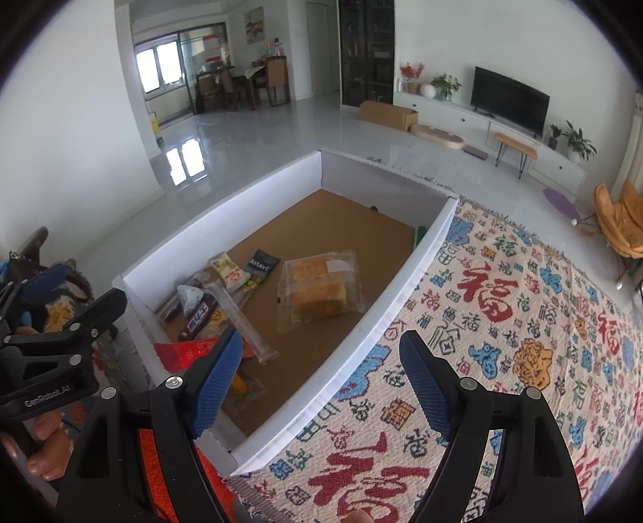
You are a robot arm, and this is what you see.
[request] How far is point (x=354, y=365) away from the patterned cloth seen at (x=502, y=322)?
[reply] 0.250 m
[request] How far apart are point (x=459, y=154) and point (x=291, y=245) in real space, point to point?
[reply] 2.323 m
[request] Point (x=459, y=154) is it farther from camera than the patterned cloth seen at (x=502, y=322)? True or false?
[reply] true
